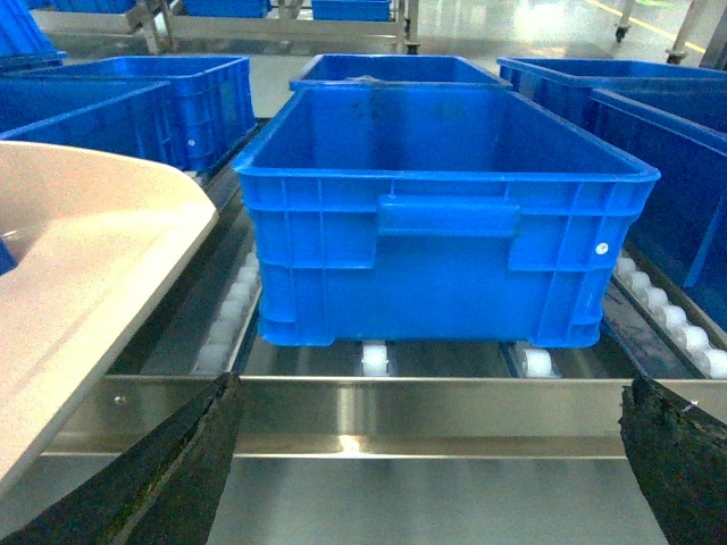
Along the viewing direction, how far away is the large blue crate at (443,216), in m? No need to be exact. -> Approximately 0.34m.
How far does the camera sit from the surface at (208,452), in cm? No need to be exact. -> I'd say 8cm.
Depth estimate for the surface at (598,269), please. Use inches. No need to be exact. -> 15in or so.
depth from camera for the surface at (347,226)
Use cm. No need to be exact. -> Somewhere near 35cm.
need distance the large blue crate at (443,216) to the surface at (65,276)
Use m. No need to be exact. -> It comes to 0.24m.
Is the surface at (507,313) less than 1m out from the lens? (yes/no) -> Yes
